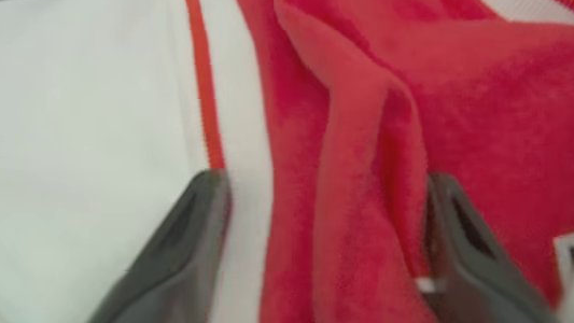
Checking: how far is the crumpled garment located at <535, 113> from point <37, 30>? Reply in plain English. They're about 122 mm apart.
checking depth order, point <150, 81> or the crumpled garment located at <535, 113> nearer the camera? Reply in plain English. Going with the crumpled garment located at <535, 113>.
What's the depth of point <461, 148> in this frame? Reply in plain English. Around 107 mm.
